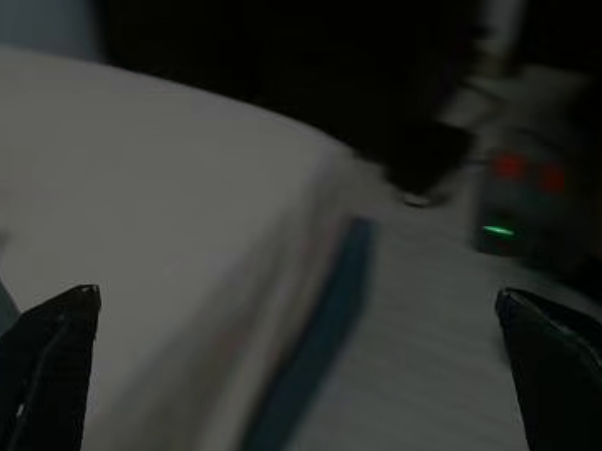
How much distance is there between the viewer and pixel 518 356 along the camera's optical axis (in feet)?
0.368

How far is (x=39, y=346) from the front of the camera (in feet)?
0.281

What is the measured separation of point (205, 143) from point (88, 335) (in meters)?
0.745

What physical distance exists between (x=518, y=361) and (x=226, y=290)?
53.3cm

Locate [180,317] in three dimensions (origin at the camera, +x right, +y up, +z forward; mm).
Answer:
(-109, -82, 601)

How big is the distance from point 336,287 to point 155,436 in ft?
1.413

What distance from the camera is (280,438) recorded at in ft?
3.015

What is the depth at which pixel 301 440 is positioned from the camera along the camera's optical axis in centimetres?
97.4

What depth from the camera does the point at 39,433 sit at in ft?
0.260

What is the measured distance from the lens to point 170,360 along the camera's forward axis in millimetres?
564

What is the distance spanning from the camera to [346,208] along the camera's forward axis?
2.917ft

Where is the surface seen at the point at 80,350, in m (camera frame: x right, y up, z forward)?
(-0.033, -0.019, 0.100)

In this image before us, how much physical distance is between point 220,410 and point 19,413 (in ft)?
1.870

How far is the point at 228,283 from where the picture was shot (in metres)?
0.639

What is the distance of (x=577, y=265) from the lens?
3.642 ft

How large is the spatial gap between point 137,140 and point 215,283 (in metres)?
0.287

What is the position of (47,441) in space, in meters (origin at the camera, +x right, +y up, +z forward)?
(-0.032, -0.027, 0.082)
